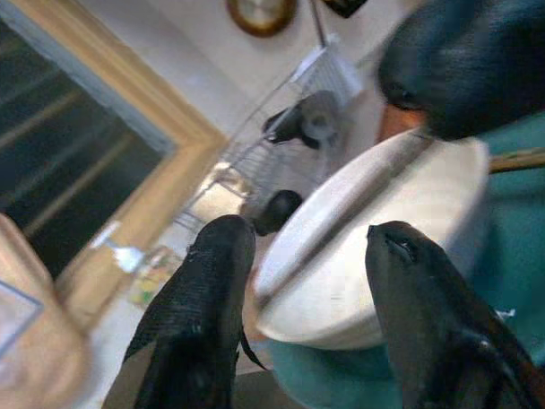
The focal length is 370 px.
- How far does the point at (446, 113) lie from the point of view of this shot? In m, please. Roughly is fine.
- Seen from the camera, the point at (446, 113) lies at a depth of 0.07 meters.
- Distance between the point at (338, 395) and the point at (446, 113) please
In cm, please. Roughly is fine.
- The distance of the point at (338, 395) from the point at (446, 113) is about 16 centimeters.
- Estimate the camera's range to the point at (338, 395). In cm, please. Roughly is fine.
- The point at (338, 395) sits 18 centimeters from the camera.
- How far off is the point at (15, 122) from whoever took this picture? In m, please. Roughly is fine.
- The distance from the camera to the point at (15, 122) is 0.61 meters.
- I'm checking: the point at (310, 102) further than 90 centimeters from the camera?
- no
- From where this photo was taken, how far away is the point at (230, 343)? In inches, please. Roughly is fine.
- Seen from the camera, the point at (230, 343) lies at a depth of 3 inches.
